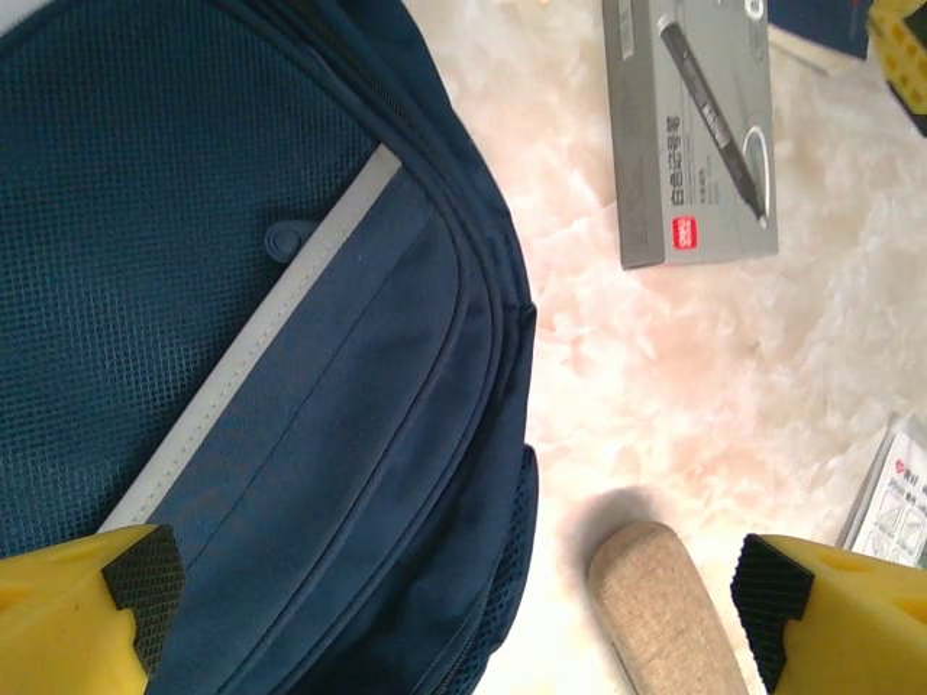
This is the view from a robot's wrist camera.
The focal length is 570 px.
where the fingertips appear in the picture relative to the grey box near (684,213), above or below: Below
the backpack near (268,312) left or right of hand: Left
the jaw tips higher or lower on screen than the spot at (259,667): Higher
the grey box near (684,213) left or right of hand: Right
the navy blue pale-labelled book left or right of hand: Right
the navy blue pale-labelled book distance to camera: 35.5 centimeters
